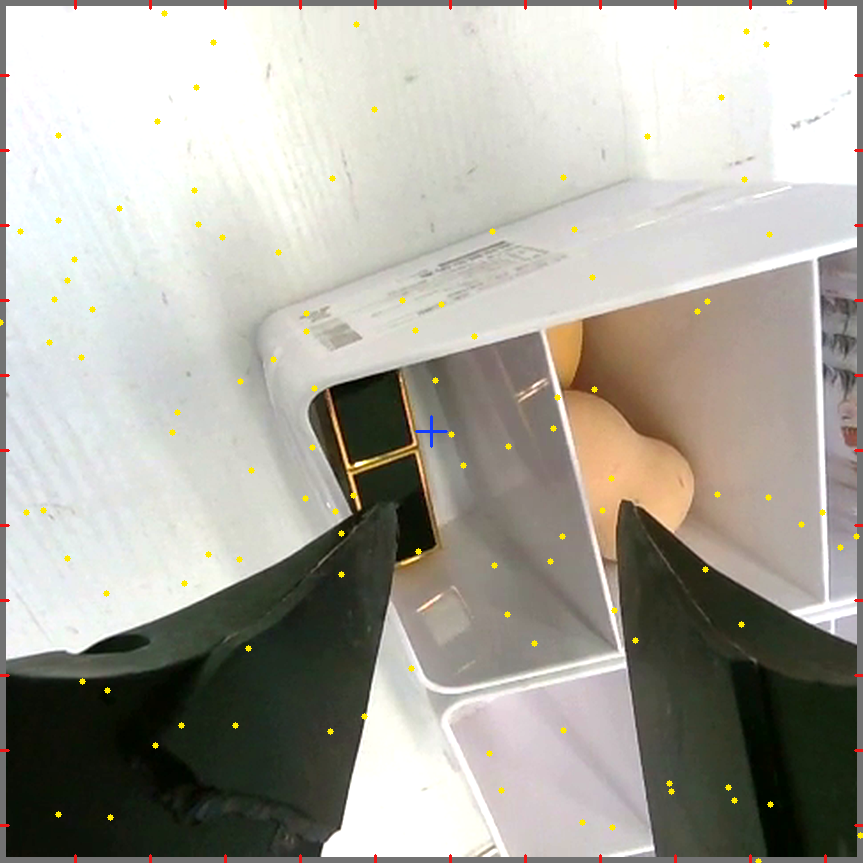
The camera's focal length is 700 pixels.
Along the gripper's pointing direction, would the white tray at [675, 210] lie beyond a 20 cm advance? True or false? false
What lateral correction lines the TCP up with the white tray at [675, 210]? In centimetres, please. right: 4.3 cm
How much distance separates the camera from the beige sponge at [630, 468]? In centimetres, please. 19.2 cm
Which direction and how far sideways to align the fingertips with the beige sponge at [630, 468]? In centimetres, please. right: 3.3 cm
